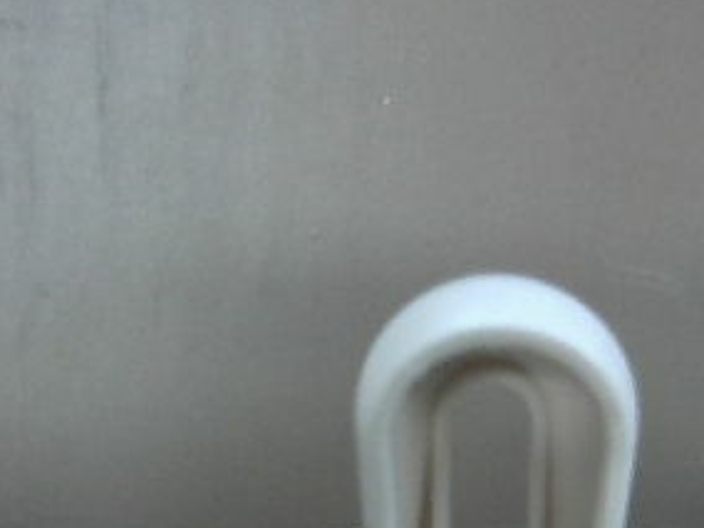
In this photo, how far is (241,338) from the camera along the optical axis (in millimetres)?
283

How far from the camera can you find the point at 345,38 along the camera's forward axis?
28.5 cm

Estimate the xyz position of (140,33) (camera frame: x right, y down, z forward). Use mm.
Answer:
(-52, -56, 288)

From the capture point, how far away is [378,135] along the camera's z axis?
0.283 meters

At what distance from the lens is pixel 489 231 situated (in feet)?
0.920

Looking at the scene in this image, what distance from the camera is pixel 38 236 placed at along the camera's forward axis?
0.941 feet

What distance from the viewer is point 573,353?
13.2cm

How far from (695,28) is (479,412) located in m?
0.107

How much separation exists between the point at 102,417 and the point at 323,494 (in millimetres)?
58

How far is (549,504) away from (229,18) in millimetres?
176

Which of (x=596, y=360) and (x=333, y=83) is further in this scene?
(x=333, y=83)

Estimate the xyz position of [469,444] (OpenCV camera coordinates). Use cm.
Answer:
(2.9, 4.4, 27.8)

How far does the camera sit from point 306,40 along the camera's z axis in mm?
285

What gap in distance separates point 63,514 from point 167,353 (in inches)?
1.87

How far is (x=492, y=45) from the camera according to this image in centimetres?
28.3

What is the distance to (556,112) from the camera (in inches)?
11.06

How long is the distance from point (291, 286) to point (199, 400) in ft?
0.118

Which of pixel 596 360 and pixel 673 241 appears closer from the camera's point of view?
pixel 596 360

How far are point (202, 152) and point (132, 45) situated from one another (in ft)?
0.102

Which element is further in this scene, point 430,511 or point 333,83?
point 333,83

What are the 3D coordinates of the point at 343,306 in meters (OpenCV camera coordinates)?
(-0.002, 0.010, 0.282)
